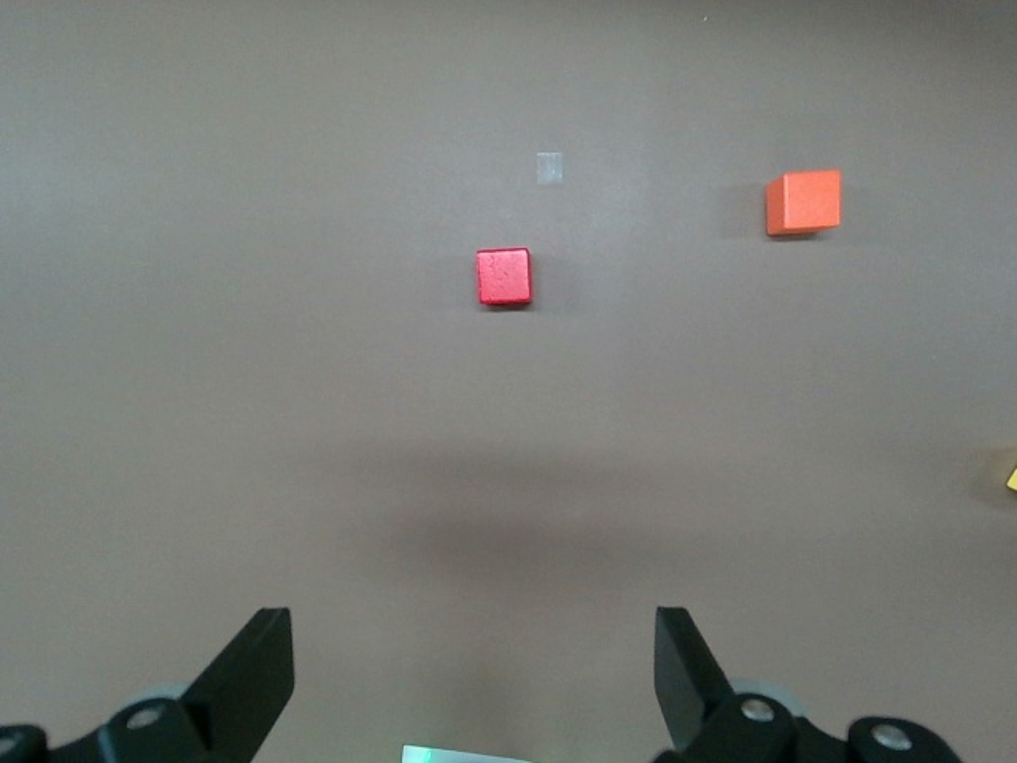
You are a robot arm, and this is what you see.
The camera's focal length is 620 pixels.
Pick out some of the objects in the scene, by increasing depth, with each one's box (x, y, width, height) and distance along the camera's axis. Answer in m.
1. orange cube: [766, 168, 75, 67], 0.545 m
2. red cube: [477, 248, 55, 57], 0.569 m
3. clear tape piece: [537, 153, 27, 31], 0.600 m

